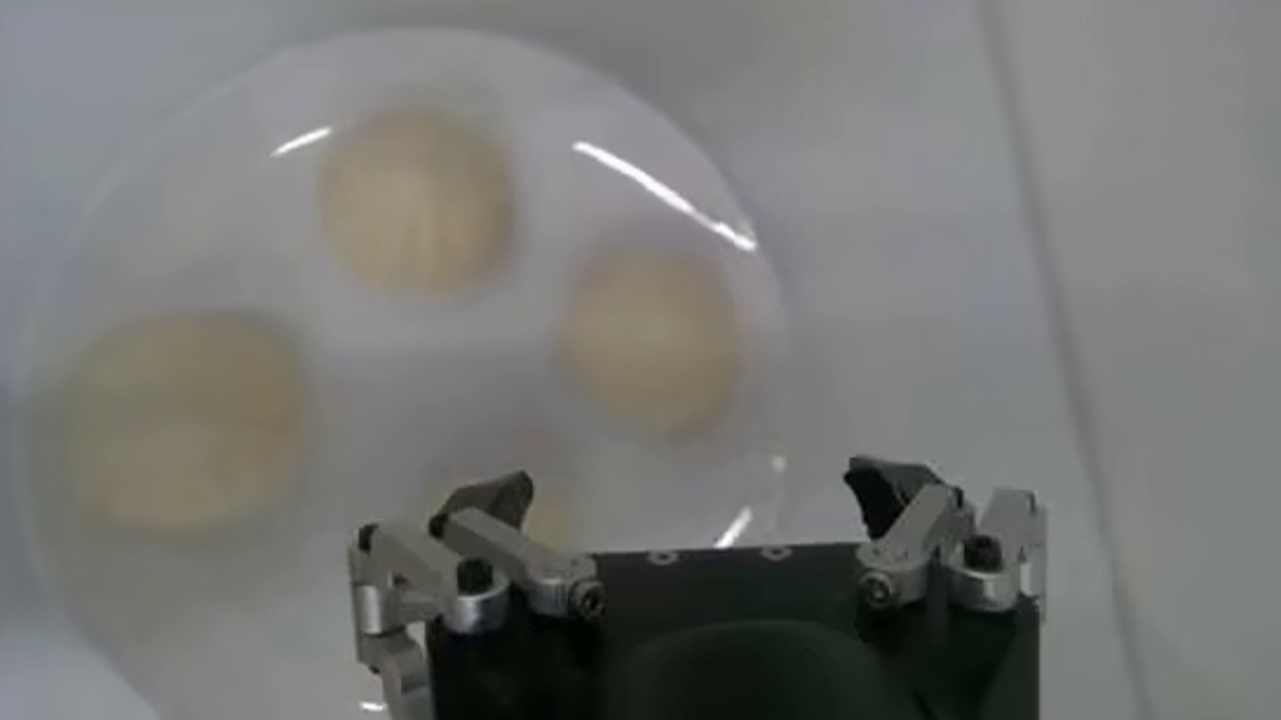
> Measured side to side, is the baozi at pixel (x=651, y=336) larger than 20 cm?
no
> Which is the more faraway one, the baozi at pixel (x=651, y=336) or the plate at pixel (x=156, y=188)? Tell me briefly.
That would be the baozi.
